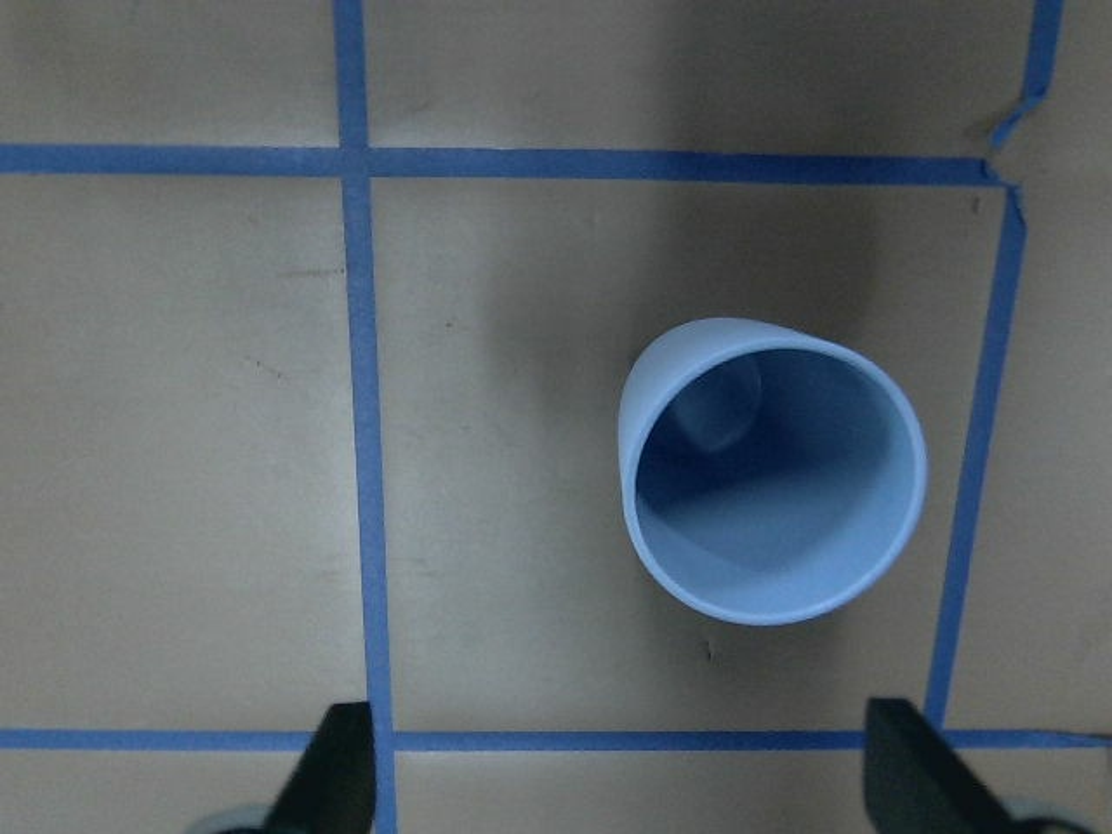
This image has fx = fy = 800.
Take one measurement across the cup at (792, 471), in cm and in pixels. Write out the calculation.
True span ~ 8.0 cm
Edges: (621, 471), (926, 471)
Apparent span = 926 - 621 = 305 px
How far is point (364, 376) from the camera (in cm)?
30.4
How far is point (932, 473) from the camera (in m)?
0.320
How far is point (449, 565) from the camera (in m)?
0.327
